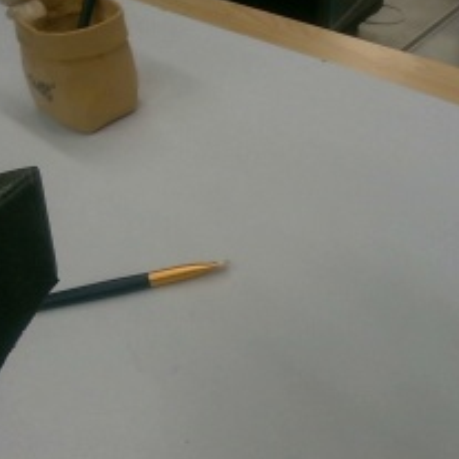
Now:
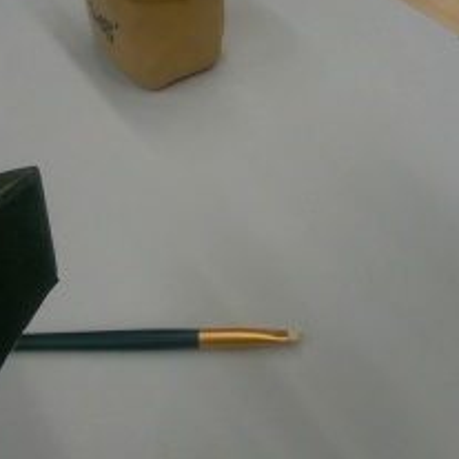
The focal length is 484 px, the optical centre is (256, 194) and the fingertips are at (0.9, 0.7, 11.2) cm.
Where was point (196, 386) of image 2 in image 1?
[152, 312]
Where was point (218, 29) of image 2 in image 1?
[132, 80]
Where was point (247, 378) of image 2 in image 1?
[192, 301]
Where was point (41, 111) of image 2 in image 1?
[0, 163]
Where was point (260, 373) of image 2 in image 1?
[202, 296]
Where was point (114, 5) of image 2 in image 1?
[49, 69]
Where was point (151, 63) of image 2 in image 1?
[84, 110]
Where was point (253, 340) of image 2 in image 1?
[191, 272]
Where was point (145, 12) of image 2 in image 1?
[73, 69]
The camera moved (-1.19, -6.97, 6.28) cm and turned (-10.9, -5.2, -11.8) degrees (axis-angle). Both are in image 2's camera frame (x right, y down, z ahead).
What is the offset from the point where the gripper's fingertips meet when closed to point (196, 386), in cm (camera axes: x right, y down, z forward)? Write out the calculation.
Same point in image 1: (152, 312)
Lens distortion: small
Corrected for the turn = (152, 312) rotated by (10.9, 5.2, 11.8) degrees = (187, 199)
Disparity in y = 199 - 386 = -187 px
Pixels from centre = 199 - 194 = 5 px
Depth = (focal length * move down - pixels from centre * move ahead) / disparity = (484 * (-6.97) - 5 * 6.28) / (-187) = (-3373.48 - 31.4) / (-187) = -3404.88 / (-187) = 18.2 cm
Right of the camera = (x - centre x) * depth / focal length = (196 - 256) * 18.2 / 484 = -2.3 cm
Down from the camera = (y - centre y) * depth / focal length = (386 - 194) * 18.2 / 484 = 7.2 cm
From the fingertips = (right, down, depth) - fingertips = (-2.3, 7.2, 18.2) - (0.9, 0.7, 11.2) = (-3.2, 6.5, 7.0) cm
Would closing now pinch that exact spot? no
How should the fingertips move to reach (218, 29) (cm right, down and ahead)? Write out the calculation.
Same point in image 1: (132, 80)
Lens distortion: small
Corrected for the turn = (132, 80) rotated by (10.9, 5.2, 11.8) degrees = (208, -40)
Disparity in y = -40 - 29 = -69 px
Pixels from centre = -40 - 194 = -234 px
Depth = (focal length * move down - pixels from centre * move ahead) / disparity = (484 * (-6.97) - (-234) * 6.28) / (-69) = (-3373.48 - (-1469.52)) / (-69) = -1903.96 / (-69) = 27.6 cm
Right of the camera = (x - centre x) * depth / focal length = (218 - 256) * 27.6 / 484 = -2.2 cm
Down from the camera = (y - centre y) * depth / focal length = (29 - 194) * 27.6 / 484 = -9.4 cm
From the fingertips = (right, down, depth) - fingertips = (-2.2, -9.4, 27.6) - (0.9, 0.7, 11.2) = (-3.1, -10.1, 16.4) cm
Would closing now pinch that exact spot? no
